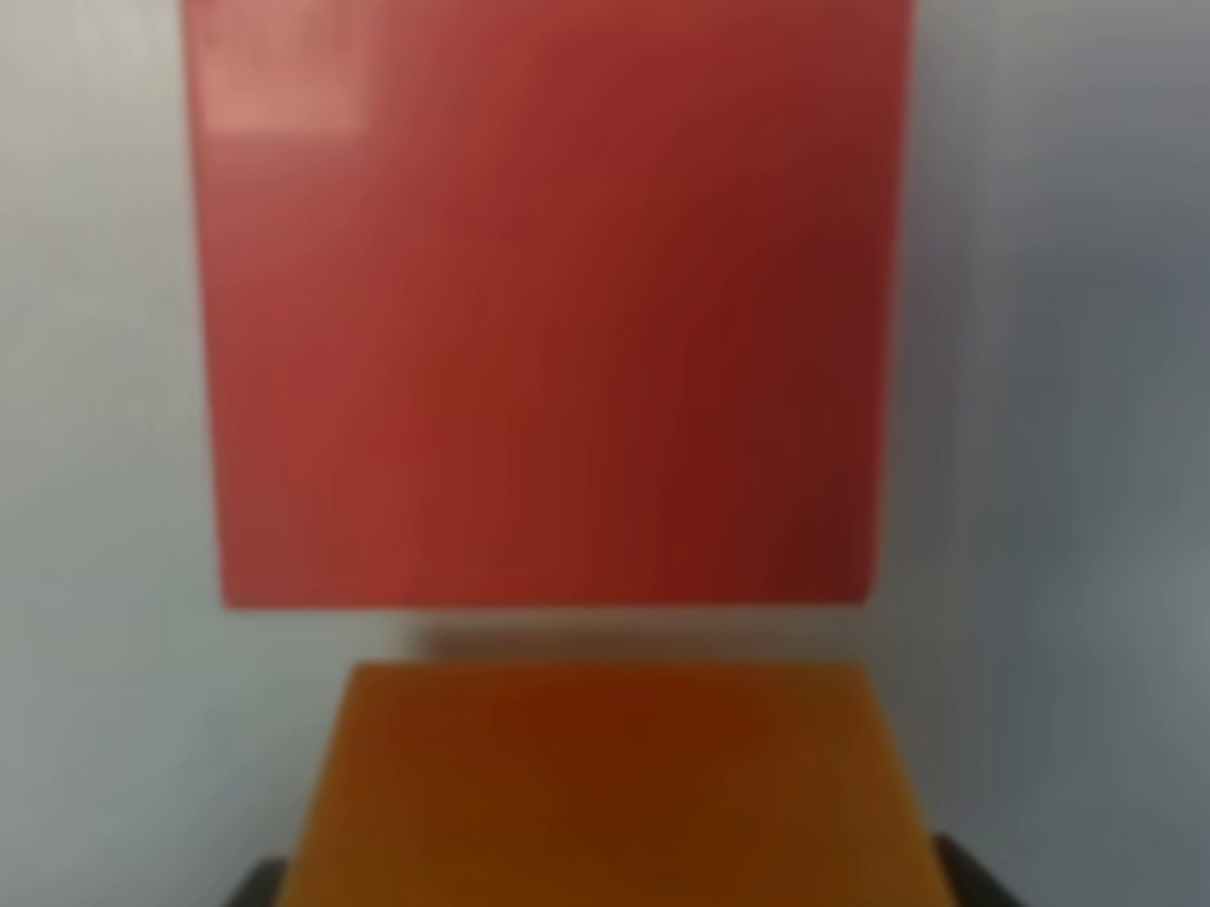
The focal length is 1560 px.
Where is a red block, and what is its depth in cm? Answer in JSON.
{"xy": [548, 176], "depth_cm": 9.5}
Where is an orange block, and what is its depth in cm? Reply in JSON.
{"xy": [599, 903], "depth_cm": 10.3}
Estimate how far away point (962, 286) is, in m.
0.138
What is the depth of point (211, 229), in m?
0.096
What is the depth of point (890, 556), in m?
0.145
